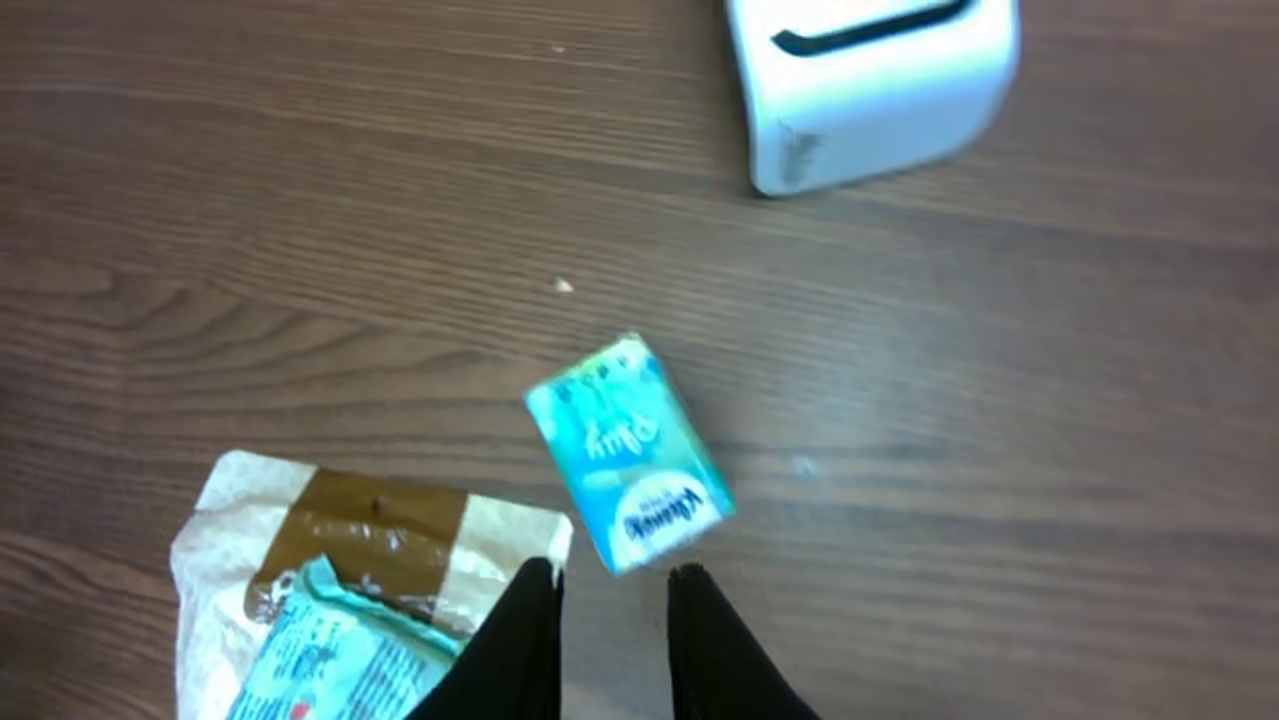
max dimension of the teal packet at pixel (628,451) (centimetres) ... 7.3
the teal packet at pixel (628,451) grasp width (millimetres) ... 50
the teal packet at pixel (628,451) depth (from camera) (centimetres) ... 23.3
